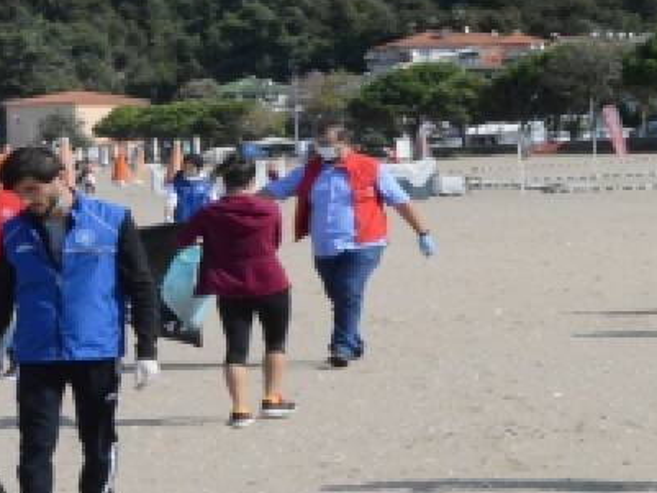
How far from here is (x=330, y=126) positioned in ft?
38.6

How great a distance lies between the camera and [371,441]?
31.9 ft

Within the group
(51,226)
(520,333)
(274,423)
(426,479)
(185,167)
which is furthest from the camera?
(185,167)

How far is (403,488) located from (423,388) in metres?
3.11

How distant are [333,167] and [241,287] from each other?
181 cm

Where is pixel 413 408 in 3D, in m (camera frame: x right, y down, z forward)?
(0.43, 0.82, 10.78)

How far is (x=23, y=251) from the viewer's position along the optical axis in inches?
283

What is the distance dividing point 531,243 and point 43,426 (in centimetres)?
1805

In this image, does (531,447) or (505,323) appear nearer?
(531,447)

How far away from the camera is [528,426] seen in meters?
10.1

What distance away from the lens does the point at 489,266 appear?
2122 centimetres

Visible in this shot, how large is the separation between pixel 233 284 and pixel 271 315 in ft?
0.80

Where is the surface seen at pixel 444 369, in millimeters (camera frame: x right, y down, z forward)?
(673, 718, 12446)

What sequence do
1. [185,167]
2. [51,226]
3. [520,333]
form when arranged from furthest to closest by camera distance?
[185,167], [520,333], [51,226]

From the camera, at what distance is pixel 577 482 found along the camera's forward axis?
8.55 m

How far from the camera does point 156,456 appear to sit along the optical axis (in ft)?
31.1

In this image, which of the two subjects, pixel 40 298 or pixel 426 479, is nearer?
pixel 40 298

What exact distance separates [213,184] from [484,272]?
14.9ft

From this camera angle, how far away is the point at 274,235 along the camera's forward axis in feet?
34.7

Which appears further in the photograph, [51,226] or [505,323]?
[505,323]

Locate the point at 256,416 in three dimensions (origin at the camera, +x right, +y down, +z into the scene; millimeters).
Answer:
(-361, 847, 10465)

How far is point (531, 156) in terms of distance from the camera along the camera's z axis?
73769mm

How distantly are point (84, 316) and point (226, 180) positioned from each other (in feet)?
11.8
